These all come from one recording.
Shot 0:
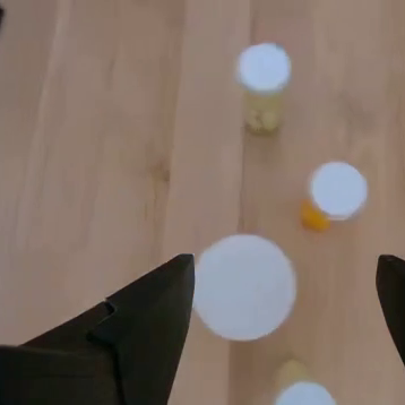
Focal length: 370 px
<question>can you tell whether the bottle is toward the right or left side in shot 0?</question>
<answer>Right.</answer>
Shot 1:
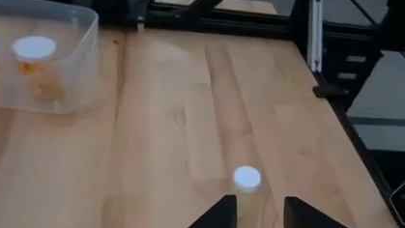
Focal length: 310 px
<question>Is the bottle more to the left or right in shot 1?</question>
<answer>Left.</answer>
